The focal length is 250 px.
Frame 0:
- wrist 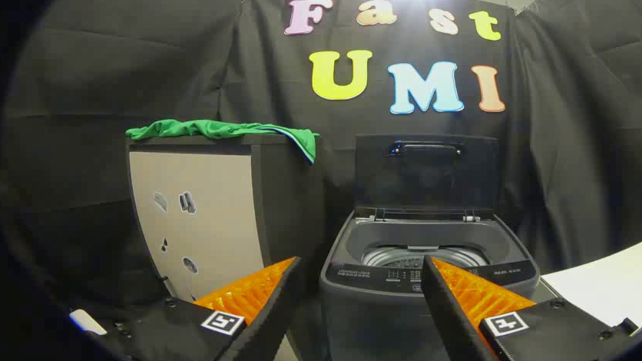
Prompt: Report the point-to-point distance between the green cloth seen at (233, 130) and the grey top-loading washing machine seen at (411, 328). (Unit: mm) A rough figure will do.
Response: Approximately 413 mm.

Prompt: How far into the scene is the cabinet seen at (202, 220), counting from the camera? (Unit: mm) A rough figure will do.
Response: Approximately 428 mm.

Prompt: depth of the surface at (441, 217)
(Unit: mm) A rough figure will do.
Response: Approximately 554 mm.

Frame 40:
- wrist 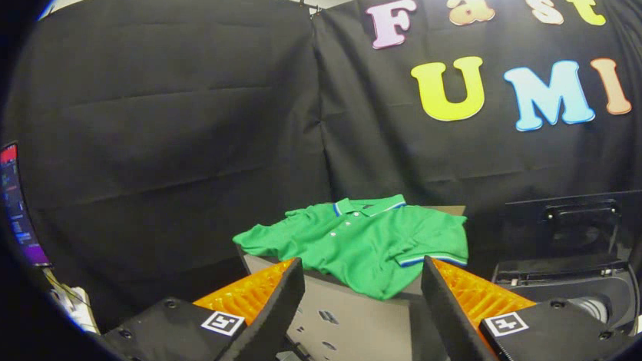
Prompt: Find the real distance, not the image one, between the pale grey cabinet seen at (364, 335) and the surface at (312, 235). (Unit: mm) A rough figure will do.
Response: Approximately 220 mm.

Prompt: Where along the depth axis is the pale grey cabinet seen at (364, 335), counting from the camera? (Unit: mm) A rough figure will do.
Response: Approximately 343 mm.

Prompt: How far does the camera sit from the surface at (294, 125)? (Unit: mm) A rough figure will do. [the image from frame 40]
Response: Approximately 1091 mm.

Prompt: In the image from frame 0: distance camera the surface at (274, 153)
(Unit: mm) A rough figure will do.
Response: Approximately 400 mm.

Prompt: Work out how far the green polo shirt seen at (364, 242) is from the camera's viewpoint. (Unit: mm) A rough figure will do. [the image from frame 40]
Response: Approximately 359 mm.

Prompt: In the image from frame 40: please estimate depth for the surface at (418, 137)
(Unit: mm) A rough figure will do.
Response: Approximately 1013 mm.

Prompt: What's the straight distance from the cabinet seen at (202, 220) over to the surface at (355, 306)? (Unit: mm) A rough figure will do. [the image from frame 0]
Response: Approximately 310 mm.

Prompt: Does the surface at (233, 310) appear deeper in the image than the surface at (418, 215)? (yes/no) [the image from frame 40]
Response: No.

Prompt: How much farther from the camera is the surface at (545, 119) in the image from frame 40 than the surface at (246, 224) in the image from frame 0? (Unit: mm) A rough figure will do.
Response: 267 mm.

